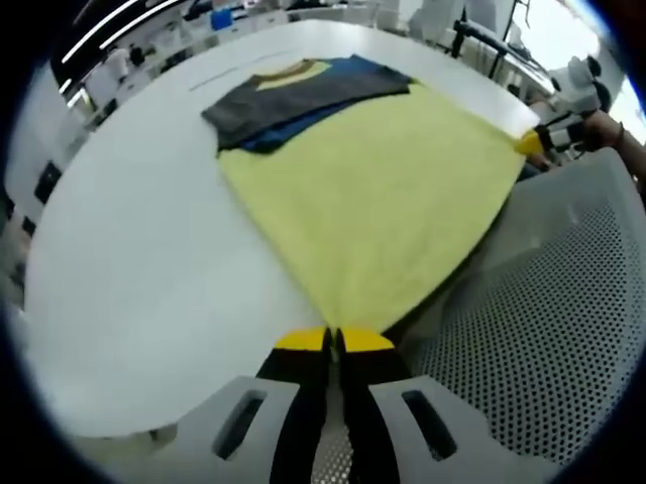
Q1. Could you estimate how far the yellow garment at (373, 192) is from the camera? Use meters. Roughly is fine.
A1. Approx. 0.18 metres

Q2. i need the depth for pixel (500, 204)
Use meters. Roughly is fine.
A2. Approx. 0.17 metres

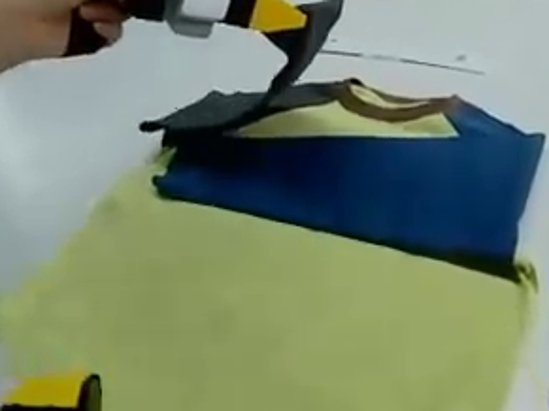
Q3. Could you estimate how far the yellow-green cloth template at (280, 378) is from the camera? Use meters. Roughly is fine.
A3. Approx. 0.20 metres

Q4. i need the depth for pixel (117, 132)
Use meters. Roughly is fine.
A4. Approx. 0.48 metres

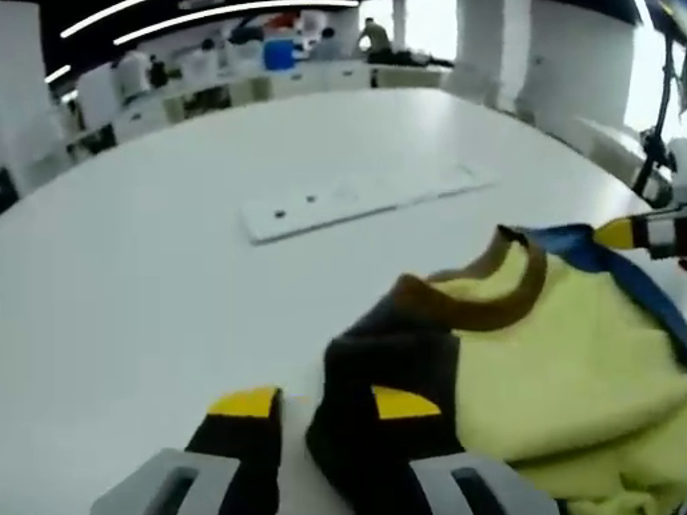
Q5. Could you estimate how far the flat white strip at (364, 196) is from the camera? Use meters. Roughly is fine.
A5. Approx. 0.26 metres

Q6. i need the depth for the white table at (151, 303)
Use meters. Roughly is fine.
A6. Approx. 0.17 metres

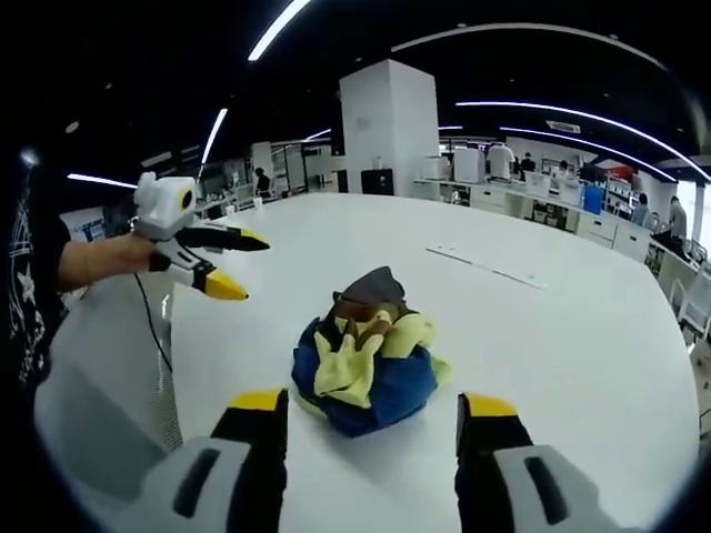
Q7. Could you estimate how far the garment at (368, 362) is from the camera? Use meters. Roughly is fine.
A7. Approx. 0.17 metres

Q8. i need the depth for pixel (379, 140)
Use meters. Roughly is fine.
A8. Approx. 2.61 metres

